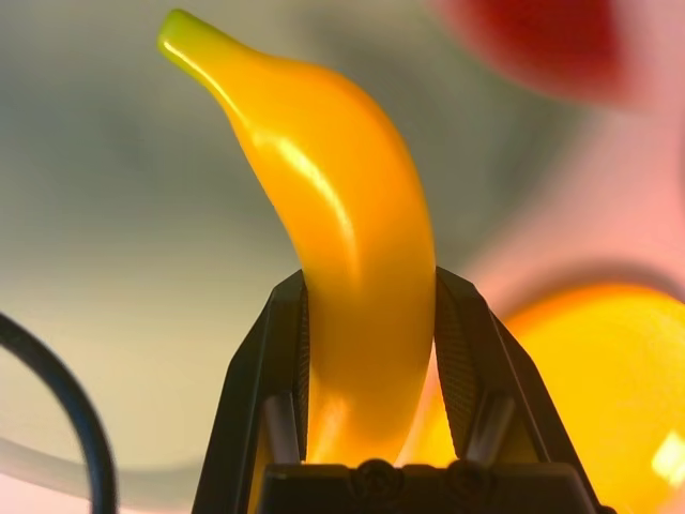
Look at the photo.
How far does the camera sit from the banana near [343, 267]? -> That's 4.0 in.
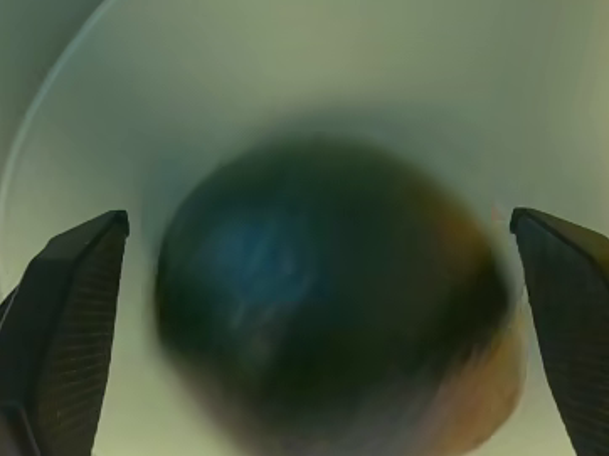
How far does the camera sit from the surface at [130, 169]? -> That's 5.5 in.
